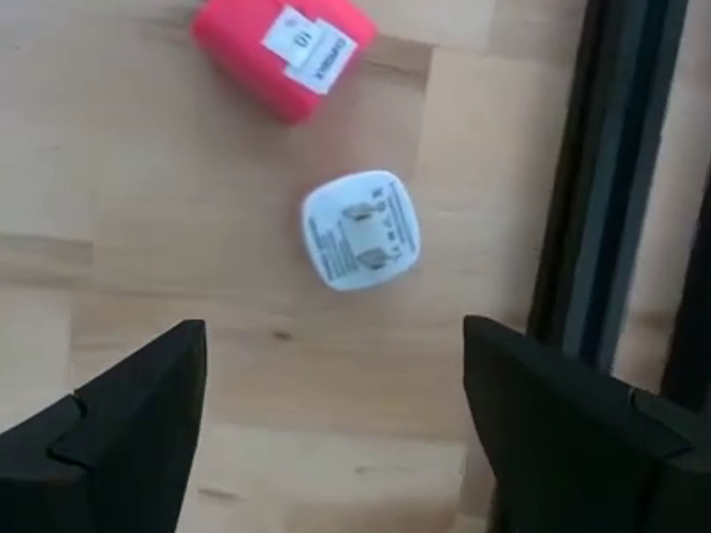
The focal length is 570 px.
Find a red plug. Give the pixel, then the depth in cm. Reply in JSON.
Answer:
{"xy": [283, 27], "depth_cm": 14.3}

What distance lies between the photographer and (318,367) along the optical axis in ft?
0.64

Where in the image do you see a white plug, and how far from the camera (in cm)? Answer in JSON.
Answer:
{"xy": [362, 232], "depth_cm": 15.5}

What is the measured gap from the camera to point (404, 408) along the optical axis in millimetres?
203

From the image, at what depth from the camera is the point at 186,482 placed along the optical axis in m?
0.09

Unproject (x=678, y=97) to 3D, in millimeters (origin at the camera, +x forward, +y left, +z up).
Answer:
(204, -108, 57)

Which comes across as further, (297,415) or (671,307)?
(671,307)

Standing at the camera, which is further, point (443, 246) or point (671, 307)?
point (671, 307)

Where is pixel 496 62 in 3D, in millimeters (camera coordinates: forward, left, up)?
(189, -45, 66)

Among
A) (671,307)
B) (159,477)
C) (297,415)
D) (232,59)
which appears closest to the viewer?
(159,477)

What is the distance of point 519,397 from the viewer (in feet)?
0.29

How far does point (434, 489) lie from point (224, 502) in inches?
2.93

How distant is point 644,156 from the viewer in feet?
0.61

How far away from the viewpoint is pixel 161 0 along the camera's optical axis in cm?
16.6

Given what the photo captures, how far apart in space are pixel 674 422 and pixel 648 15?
5.95 inches

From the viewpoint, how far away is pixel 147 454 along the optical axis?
0.235 ft

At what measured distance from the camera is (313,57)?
0.477ft

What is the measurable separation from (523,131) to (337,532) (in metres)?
0.15

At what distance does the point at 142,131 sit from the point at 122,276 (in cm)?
4.6
